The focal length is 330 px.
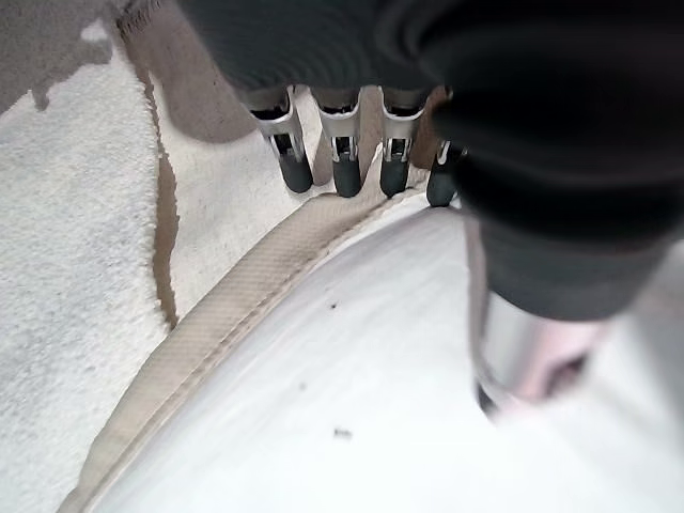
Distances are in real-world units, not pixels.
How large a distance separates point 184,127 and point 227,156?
0.046m

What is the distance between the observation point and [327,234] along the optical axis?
0.612ft

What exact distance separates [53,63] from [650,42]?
440mm

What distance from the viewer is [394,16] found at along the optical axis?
6.2 centimetres

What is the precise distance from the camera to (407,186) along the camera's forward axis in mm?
180

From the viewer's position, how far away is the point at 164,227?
25.9cm

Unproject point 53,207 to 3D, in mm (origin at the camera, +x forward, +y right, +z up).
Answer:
(288, -254, 59)

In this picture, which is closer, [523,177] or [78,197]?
[523,177]

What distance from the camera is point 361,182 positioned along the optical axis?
0.188m

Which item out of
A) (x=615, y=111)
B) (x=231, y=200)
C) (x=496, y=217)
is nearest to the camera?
(x=615, y=111)

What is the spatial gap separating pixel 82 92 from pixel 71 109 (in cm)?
1.9

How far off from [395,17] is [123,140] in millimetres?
297

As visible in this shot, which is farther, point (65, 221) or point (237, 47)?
point (65, 221)

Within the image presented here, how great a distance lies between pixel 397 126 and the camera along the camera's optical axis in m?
0.139

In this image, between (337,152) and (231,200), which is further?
(231,200)

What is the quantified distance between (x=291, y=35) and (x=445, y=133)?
0.038 m

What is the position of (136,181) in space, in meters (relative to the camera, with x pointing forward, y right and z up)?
(0.269, -0.171, 0.076)

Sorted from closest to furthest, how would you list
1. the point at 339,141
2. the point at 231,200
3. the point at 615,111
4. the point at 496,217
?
the point at 615,111
the point at 496,217
the point at 339,141
the point at 231,200

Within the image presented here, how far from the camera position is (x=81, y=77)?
296 mm

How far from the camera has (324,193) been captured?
201 millimetres

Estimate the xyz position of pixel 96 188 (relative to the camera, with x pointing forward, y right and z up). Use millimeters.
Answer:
(278, -209, 72)

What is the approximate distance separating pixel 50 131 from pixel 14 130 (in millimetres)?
54

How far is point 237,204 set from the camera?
0.245m
